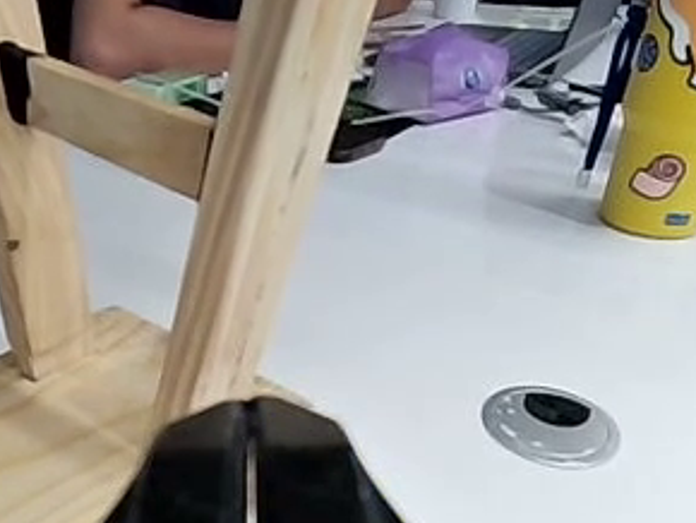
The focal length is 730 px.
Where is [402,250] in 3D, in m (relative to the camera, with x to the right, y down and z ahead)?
(0.035, -0.006, 0.514)

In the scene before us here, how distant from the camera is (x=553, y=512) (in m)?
0.291

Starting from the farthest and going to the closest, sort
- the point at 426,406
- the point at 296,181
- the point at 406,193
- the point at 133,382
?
the point at 406,193 > the point at 426,406 > the point at 133,382 > the point at 296,181

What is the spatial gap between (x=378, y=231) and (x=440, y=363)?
0.176 meters

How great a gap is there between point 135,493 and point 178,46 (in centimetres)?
89.9

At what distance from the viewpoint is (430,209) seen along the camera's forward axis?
0.592 m

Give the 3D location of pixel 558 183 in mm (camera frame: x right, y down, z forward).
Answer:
(170, -60, 664)

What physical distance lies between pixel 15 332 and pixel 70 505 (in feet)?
0.275

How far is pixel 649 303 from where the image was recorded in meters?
0.467

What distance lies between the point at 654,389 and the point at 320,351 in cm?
16.2

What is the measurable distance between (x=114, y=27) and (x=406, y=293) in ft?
1.910

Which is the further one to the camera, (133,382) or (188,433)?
(133,382)

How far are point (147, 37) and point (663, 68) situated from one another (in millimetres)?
572

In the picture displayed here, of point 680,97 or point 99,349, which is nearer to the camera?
point 99,349

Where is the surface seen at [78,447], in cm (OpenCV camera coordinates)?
(-10.0, 6.8, 25.3)

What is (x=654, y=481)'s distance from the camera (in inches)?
12.39

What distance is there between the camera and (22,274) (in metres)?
0.265

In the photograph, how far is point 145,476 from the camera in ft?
0.238

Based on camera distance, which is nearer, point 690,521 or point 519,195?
point 690,521

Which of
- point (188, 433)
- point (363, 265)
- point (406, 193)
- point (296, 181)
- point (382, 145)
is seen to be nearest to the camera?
point (188, 433)

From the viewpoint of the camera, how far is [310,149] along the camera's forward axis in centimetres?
17.5

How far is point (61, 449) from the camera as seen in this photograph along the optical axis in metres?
0.250

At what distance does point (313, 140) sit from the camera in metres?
0.174
